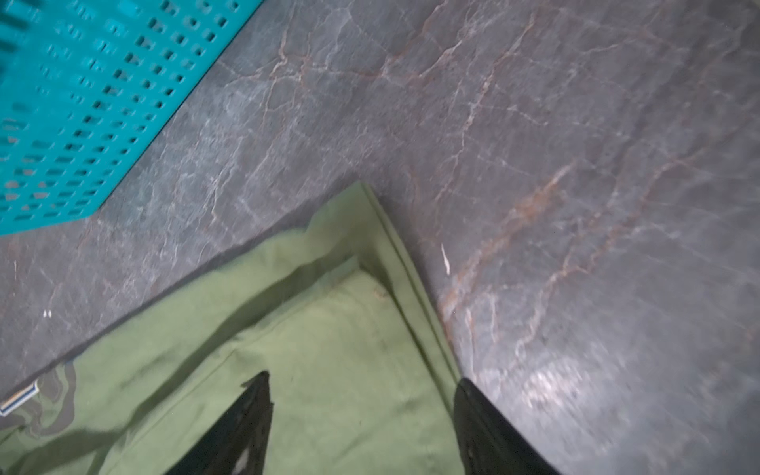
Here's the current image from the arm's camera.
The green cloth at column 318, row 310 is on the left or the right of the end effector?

Going by the photo, left.

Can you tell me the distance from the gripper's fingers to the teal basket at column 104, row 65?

It's 18.6 centimeters.

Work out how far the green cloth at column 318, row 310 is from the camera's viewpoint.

I'd say 15.6 centimeters.

